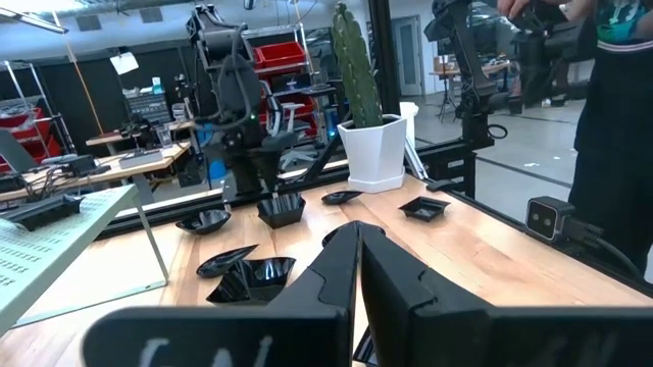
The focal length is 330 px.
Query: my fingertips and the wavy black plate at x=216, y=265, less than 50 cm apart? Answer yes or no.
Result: Yes.
